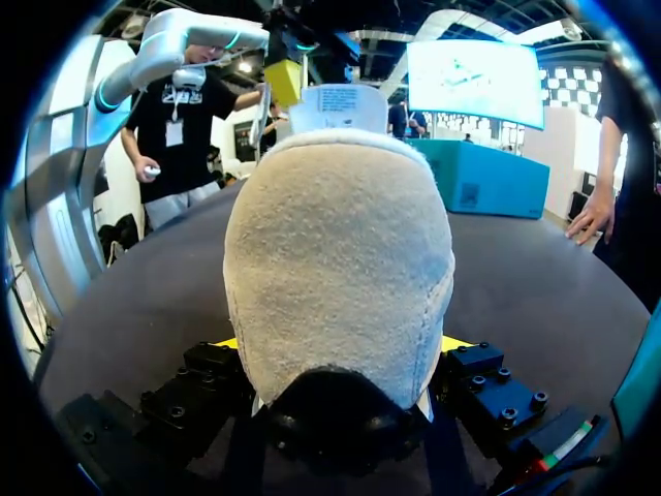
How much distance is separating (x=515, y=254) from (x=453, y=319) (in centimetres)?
18.4

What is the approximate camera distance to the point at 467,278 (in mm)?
199

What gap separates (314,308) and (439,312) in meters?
0.037

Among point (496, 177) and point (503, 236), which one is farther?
point (496, 177)

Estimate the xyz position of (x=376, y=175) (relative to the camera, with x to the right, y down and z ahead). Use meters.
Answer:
(0.008, -0.020, 0.053)

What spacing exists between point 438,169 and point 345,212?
45.0cm

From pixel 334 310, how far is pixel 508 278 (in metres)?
0.233

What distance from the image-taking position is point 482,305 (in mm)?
162

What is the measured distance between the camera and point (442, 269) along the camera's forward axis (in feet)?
0.196

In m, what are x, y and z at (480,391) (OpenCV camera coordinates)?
(0.044, 0.044, 0.050)

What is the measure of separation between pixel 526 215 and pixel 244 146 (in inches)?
193.51

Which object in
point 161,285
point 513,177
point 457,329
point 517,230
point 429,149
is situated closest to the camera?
point 457,329

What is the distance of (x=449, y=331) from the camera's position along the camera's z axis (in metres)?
0.142

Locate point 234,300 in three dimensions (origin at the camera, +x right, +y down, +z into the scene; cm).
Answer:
(-3.3, 1.4, 5.8)

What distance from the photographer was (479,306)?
0.161m

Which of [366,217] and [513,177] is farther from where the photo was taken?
[513,177]

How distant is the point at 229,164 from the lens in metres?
3.557

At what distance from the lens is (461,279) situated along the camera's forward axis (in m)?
0.198

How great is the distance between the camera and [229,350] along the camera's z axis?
71 mm

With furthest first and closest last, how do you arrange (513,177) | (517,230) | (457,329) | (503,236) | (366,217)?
1. (513,177)
2. (517,230)
3. (503,236)
4. (457,329)
5. (366,217)

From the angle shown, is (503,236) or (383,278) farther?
(503,236)

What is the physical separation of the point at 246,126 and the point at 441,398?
17.005 ft

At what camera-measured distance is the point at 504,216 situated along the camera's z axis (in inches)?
14.96
